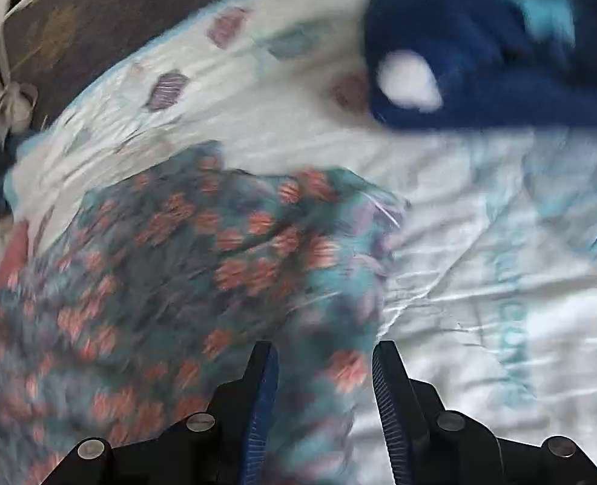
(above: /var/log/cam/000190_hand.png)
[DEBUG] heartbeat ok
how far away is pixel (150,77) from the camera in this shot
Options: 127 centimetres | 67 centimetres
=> 67 centimetres
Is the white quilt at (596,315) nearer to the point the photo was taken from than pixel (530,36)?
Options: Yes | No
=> Yes
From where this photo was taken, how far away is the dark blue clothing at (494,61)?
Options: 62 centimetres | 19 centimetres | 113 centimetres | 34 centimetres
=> 19 centimetres
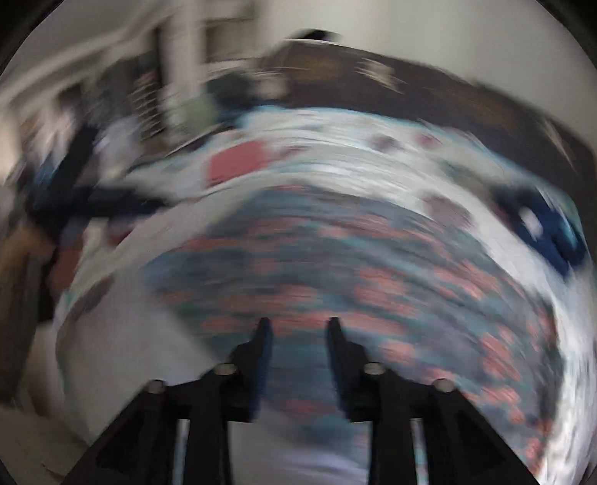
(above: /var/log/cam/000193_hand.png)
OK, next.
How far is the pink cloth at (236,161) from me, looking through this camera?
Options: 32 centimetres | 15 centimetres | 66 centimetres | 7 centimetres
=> 66 centimetres
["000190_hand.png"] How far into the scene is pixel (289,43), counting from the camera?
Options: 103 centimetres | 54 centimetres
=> 54 centimetres
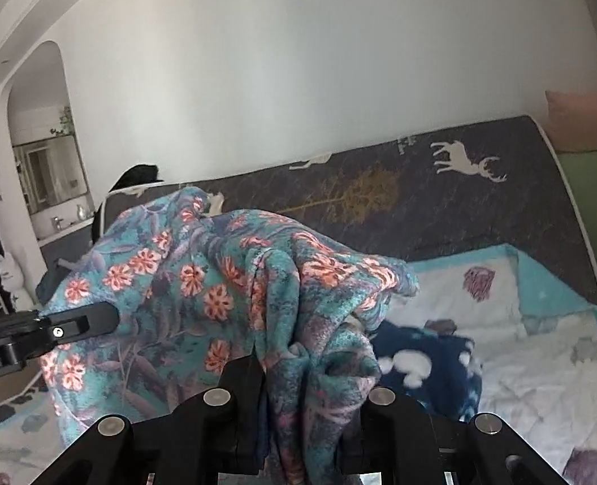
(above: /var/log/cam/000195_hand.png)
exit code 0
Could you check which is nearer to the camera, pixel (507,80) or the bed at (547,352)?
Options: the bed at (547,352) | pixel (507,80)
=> the bed at (547,352)
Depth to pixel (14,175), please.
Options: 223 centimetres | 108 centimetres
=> 223 centimetres
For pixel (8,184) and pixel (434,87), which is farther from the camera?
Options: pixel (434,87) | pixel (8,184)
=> pixel (8,184)
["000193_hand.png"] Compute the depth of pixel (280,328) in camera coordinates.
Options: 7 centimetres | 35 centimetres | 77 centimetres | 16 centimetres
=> 16 centimetres
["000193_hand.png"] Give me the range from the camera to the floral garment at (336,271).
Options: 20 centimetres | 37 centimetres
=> 20 centimetres
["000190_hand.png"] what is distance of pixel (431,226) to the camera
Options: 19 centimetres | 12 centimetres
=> 19 centimetres
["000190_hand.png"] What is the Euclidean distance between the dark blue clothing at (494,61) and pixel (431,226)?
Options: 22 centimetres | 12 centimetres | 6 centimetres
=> 12 centimetres
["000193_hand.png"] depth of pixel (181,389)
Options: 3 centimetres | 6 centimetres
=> 6 centimetres
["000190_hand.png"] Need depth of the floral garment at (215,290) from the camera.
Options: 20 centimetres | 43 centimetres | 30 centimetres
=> 20 centimetres
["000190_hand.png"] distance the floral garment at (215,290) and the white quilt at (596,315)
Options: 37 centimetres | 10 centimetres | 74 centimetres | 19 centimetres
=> 19 centimetres
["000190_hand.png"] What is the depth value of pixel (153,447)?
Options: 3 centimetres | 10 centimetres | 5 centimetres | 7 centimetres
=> 7 centimetres
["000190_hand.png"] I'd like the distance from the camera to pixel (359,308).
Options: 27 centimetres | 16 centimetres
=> 16 centimetres
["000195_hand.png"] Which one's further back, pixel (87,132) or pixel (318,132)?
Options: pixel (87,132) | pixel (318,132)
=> pixel (87,132)
